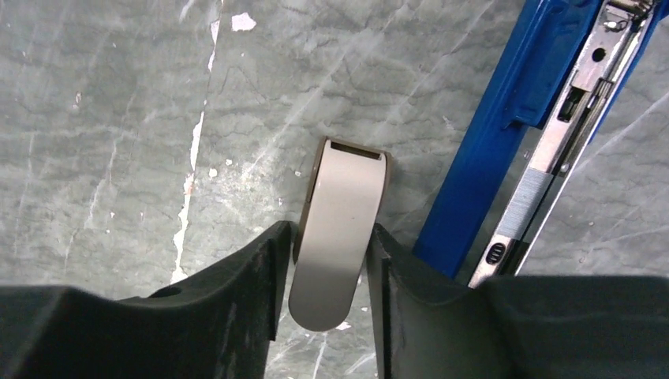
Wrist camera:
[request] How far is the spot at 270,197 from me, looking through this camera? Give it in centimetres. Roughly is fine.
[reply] ~15 centimetres
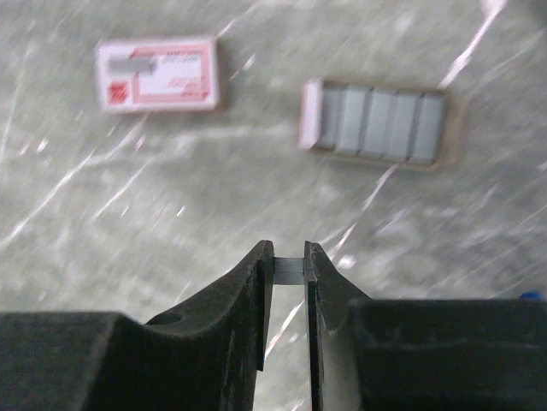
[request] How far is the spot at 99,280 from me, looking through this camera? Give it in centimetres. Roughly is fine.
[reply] ~26 centimetres
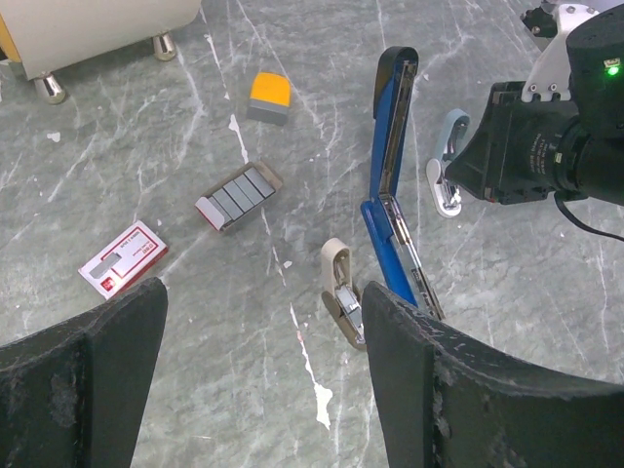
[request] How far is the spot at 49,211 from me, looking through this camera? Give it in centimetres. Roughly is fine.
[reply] ~37 centimetres
